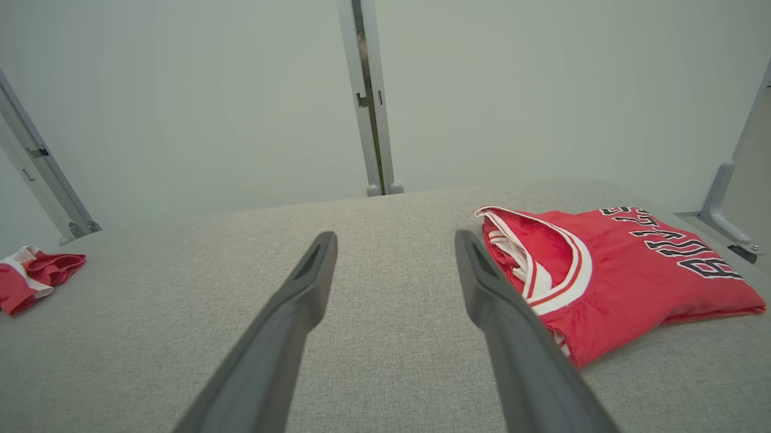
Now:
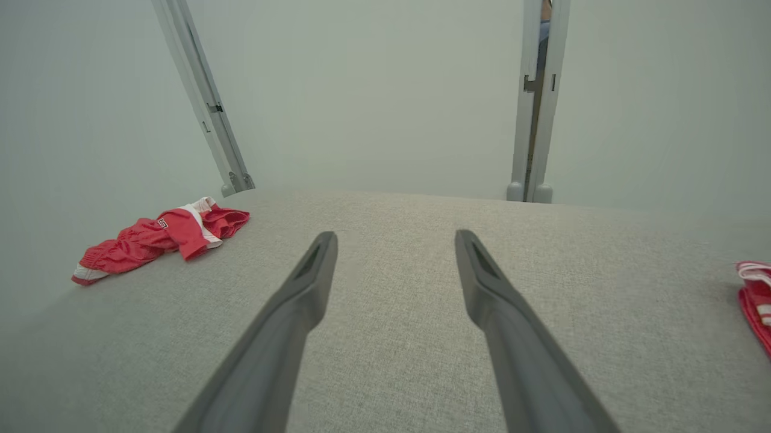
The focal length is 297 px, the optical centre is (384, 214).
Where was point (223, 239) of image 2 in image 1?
[55, 286]
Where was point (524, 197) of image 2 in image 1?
[381, 196]
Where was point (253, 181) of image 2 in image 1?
[100, 228]
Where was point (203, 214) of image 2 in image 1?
[26, 264]
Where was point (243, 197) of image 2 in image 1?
[80, 242]
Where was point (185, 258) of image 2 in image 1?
[10, 313]
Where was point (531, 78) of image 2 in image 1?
[362, 95]
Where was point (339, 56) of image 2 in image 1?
[180, 85]
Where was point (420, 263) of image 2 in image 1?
[260, 260]
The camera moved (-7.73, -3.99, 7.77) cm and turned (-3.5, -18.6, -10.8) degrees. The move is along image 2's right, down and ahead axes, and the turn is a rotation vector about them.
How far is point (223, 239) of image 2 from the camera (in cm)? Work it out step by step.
Match in image 1: (55, 286)
Lens distortion: too large to triangulate
Estimated depth ≈ 45.5 cm
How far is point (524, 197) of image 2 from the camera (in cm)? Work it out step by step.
Match in image 1: (381, 196)
Lens distortion: small
With the camera's turn undone = (381, 196) rotated by (3.5, 18.6, 10.8) degrees = (486, 185)
Parallax in x = 486 − 524 = -38 px
Pixels from centre = 486 − 384 = 102 px
Depth = (focal length × move right − pixels from centre × move ahead) ÷ parallax = (297 × (-7.73) − 102 × 7.77) ÷ (-38) = (-2295.81 − 792.54) ÷ (-38) = -3088.35 ÷ (-38) = 81.3 cm
